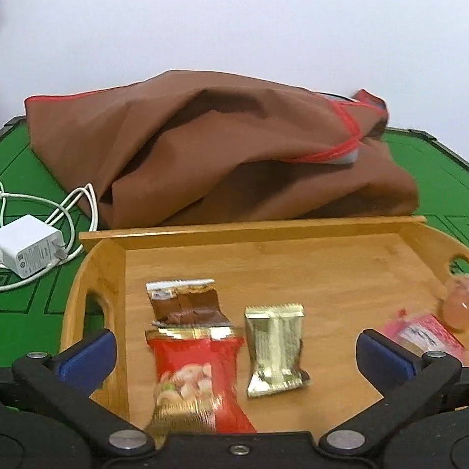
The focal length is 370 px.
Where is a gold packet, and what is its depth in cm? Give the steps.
Position in the image: (274, 350)
Edges: (249, 351), (301, 349)
Size in the image = √((301 - 249)² + (351 - 349)²) = 52 px
Real size ≈ 3.5 cm
Depth = focal length · real size / size in the image = 370 · 3.5 / 52 = 24.9 cm
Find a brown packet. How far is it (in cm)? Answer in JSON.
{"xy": [185, 300], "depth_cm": 27.0}
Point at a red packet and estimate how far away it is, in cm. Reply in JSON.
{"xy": [200, 377], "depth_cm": 18.7}
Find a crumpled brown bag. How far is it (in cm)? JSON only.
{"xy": [232, 147], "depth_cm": 32.0}
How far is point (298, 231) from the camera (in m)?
0.371
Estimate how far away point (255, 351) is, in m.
0.240
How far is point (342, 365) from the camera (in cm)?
24.8
